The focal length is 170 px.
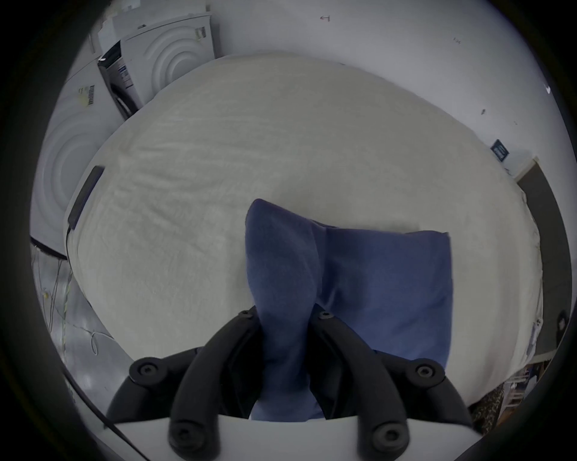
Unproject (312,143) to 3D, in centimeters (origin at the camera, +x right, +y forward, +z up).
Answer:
(3.6, 23.6, 13.3)

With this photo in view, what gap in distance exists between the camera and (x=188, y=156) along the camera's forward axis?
0.225 m

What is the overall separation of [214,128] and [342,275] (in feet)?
1.009

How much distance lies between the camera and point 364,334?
5.62 inches

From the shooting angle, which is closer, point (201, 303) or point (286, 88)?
point (201, 303)

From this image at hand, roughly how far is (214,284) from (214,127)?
0.267m

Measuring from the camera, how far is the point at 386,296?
14.9cm

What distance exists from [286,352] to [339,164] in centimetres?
22.8

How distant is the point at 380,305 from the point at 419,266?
6.6 centimetres

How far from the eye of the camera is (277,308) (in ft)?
0.286

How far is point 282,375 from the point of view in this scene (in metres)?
0.074

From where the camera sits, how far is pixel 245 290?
15.9cm

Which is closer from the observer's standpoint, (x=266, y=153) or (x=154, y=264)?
(x=154, y=264)

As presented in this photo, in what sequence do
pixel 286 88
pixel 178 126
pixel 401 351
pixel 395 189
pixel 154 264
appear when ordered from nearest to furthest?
pixel 401 351, pixel 154 264, pixel 395 189, pixel 178 126, pixel 286 88

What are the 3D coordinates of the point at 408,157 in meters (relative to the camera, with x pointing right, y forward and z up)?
(0.220, 0.243, 0.135)

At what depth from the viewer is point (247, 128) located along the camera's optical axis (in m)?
0.248

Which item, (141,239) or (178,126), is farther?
(178,126)

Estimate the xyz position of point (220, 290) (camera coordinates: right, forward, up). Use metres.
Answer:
(-0.070, 0.158, -0.061)

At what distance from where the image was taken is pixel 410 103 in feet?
1.261

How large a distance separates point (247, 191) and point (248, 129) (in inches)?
5.07

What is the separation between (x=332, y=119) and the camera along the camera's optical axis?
267mm

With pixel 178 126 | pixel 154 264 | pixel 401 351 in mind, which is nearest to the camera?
pixel 401 351

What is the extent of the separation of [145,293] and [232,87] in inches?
19.15
